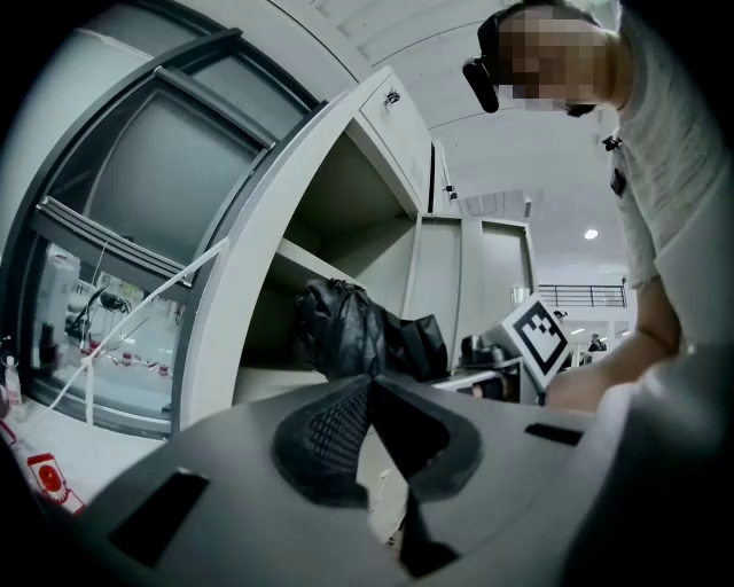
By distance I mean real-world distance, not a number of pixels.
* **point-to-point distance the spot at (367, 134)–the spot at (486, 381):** 331 millimeters.
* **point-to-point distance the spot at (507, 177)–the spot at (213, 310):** 1848 millimeters.
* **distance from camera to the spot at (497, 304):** 261 millimeters.
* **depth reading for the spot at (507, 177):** 1030 millimeters.
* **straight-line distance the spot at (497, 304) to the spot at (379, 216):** 314 millimeters.
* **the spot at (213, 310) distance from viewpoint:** 86 millimeters.
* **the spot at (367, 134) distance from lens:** 201 millimeters.
